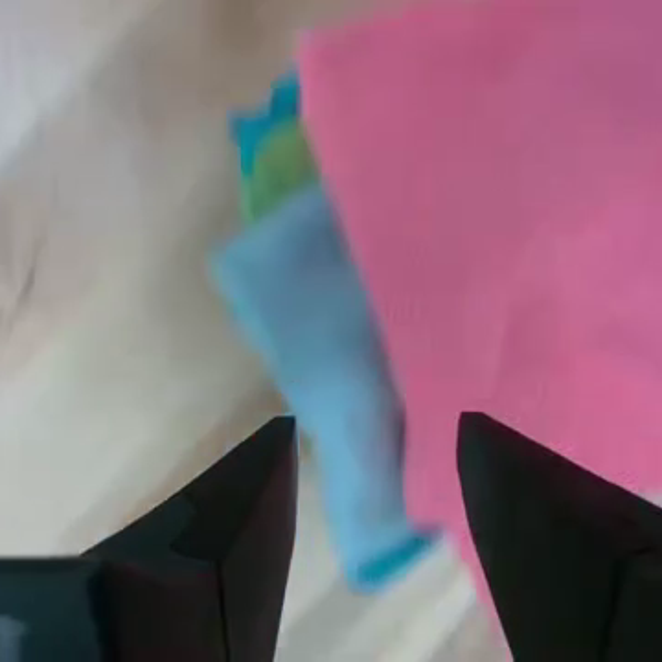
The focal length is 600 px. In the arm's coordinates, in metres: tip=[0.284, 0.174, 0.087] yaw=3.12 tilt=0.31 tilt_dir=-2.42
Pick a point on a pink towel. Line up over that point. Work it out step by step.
Pink towel: pixel (605, 162)
Going straight down, the gripper lands at: (324, 390)
Error right in the image: about 0.065 m
Error up in the image: about 0.055 m
Image right, in the arm's axes = (cos(yaw), sin(yaw)) = (cos(3.12), sin(3.12)) = (-1.000, 0.022)
Image up, in the arm's axes = (-sin(yaw), cos(yaw)) = (-0.022, -1.000)
Move = error right * image right + error up * image up = 0.065 * (-1.000, 0.022) + 0.055 * (-0.022, -1.000) = (-0.066, -0.054) m
Target = tip + move = (0.284, 0.174) + (-0.066, -0.054) = (0.218, 0.120) m
Distance to move = sqrt((-0.066)^2 + (-0.054)^2) = 0.085 m
Lined up already (within 0.02 m)? 0.085 >= 0.02, so no
